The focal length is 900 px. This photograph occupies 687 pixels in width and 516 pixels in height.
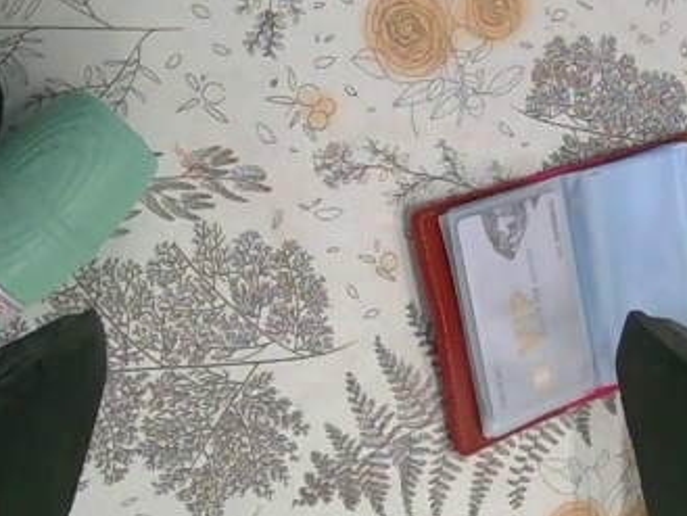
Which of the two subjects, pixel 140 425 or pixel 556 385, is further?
pixel 556 385

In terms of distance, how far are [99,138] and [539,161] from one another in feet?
0.630

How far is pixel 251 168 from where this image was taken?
1.089 ft

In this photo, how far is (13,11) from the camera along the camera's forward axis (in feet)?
0.971

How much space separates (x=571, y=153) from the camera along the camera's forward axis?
0.388 m

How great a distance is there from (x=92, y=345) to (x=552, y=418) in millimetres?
286

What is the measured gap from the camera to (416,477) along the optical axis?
36.8 centimetres

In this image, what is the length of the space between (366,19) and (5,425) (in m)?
0.265

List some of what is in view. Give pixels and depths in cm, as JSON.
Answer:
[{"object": "card holder", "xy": [569, 289], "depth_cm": 38.0}]

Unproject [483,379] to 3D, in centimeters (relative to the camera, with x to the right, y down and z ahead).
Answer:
(5.7, 4.9, 36.4)

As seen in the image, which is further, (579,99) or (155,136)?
(579,99)

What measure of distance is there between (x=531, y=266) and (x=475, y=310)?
0.033 metres

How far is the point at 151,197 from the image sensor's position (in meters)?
0.318

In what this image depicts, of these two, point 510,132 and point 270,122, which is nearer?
point 270,122

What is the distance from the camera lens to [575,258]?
1.247 feet

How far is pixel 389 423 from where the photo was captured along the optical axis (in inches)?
14.21

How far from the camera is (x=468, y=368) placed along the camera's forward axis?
1.198 feet

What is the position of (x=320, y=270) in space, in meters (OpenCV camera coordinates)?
(-0.008, 0.005, 0.345)
